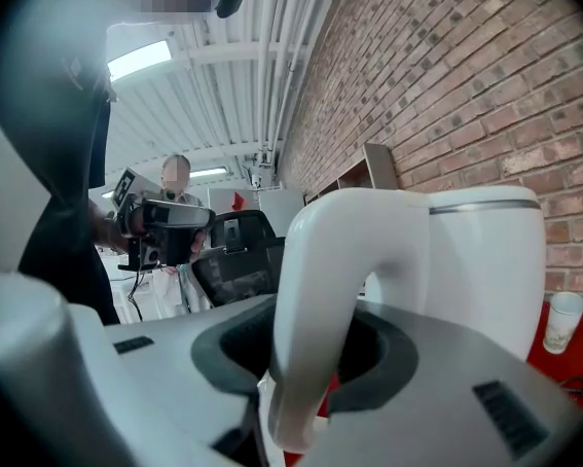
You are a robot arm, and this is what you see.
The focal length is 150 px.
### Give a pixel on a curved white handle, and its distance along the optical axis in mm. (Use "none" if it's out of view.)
(325, 299), 59mm

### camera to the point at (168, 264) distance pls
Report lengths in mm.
225mm

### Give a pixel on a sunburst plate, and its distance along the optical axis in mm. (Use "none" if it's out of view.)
none

